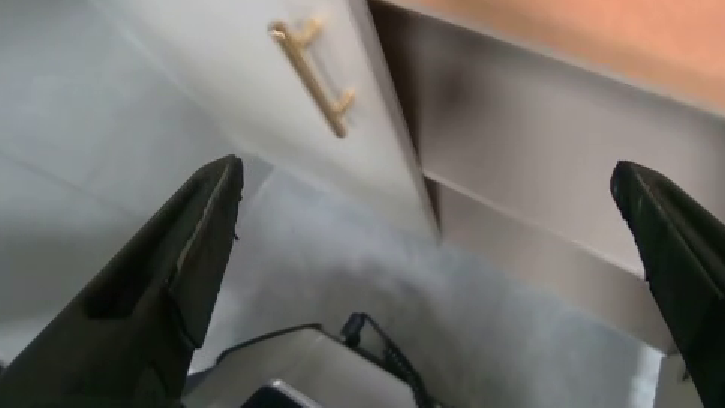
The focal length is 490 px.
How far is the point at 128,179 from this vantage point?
2.453ft

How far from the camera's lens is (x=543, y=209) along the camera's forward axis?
1.773 feet

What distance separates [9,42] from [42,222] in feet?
0.85

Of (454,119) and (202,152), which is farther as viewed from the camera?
(202,152)

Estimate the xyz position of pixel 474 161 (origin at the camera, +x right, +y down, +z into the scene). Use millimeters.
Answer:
(135, -52, 579)

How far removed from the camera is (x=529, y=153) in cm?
56.8

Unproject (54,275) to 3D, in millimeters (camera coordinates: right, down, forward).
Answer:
(-456, 105, 759)

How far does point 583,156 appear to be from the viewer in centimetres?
55.2

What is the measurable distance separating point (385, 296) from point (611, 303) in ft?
1.37

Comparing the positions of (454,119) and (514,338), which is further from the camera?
(514,338)

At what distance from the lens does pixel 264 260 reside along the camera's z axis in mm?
1060

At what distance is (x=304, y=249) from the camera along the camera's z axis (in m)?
1.05

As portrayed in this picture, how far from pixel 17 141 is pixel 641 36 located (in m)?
0.66

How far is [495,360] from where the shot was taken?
0.91 meters

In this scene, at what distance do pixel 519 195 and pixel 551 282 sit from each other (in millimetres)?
303

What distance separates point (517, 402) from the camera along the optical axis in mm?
876

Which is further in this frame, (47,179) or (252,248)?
(252,248)

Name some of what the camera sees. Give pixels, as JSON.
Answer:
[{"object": "gold handle", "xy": [309, 78]}]
